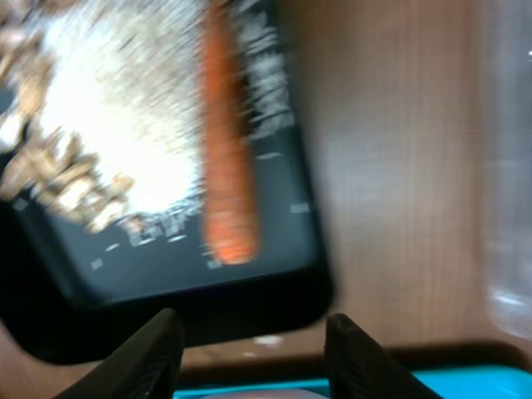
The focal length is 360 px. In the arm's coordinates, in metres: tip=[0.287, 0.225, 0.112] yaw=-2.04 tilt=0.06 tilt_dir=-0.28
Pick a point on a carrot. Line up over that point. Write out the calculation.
Carrot: at (229, 203)
Spot straight below the gripper: (256, 197)
Error right in the picture ≈ -0.013 m
Error up in the picture ≈ -0.001 m
Picture right, in the arm's axes = (cos(yaw), sin(yaw)) = (cos(-2.04), sin(-2.04)) = (-0.452, -0.892)
Picture up, in the arm's axes = (-sin(yaw), cos(yaw)) = (0.892, -0.452)
Move = error right * picture right + error up * picture up = -0.013 * (-0.452, -0.892) + (-0.001) * (0.892, -0.452) = (0.005, 0.012) m
Target = tip + move = (0.287, 0.225) + (0.005, 0.012) = (0.292, 0.237) m
Distance to move = sqrt(0.005^2 + 0.012^2) = 0.013 m
Already lined up (within 0.02 m)? 0.013 < 0.02, so yes
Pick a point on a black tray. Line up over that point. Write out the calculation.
Black tray: at (74, 293)
Spot straight below the gripper: (256, 197)
Error right in the picture ≈ -0.119 m
Error up in the picture ≈ -0.081 m
Picture right, in the arm's axes = (cos(yaw), sin(yaw)) = (cos(-2.04), sin(-2.04)) = (-0.452, -0.892)
Picture up, in the arm's axes = (-sin(yaw), cos(yaw)) = (0.892, -0.452)
Move = error right * picture right + error up * picture up = -0.119 * (-0.452, -0.892) + (-0.081) * (0.892, -0.452) = (-0.018, 0.143) m
Target = tip + move = (0.287, 0.225) + (-0.018, 0.143) = (0.269, 0.368) m
Distance to move = sqrt((-0.018)^2 + 0.143^2) = 0.144 m
Already lined up (within 0.02 m)? 0.144 >= 0.02, so no
